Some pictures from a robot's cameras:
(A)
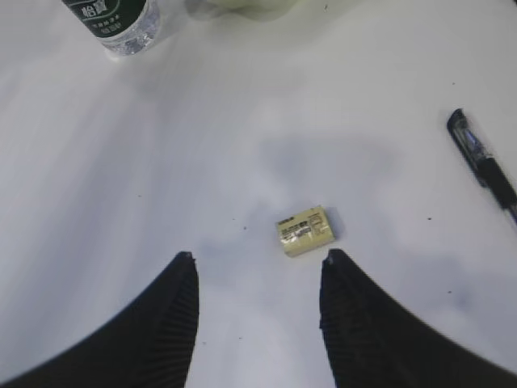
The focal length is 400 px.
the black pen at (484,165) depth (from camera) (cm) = 23.2
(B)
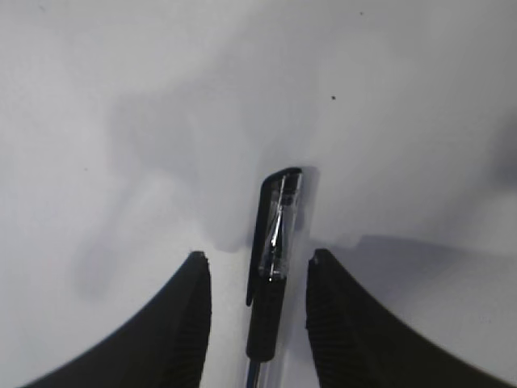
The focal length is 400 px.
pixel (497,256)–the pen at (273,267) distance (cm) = 7.7
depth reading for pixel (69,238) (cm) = 15.0
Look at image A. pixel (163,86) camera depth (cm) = 35.9
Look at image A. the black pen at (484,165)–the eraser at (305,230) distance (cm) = 11.0
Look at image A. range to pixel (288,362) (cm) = 23.0
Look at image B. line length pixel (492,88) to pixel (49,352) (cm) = 18.9
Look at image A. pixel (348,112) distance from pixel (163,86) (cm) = 17.2
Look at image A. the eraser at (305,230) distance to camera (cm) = 24.6
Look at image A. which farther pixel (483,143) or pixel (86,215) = pixel (86,215)
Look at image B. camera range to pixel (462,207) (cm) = 13.6
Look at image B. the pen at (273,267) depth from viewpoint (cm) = 13.7
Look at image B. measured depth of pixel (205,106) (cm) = 13.8
